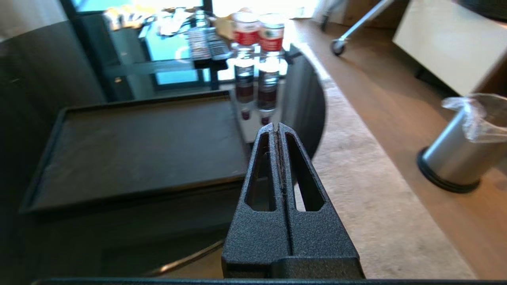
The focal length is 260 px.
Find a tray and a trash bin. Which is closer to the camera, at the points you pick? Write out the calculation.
Tray: at (132, 149), depth ≈ 48.9 cm
Trash bin: at (467, 149), depth ≈ 88.8 cm
Compare the depths: 48.9 < 88.8
Answer: tray
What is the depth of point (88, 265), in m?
0.351
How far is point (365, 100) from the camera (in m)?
1.359
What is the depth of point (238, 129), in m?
0.528
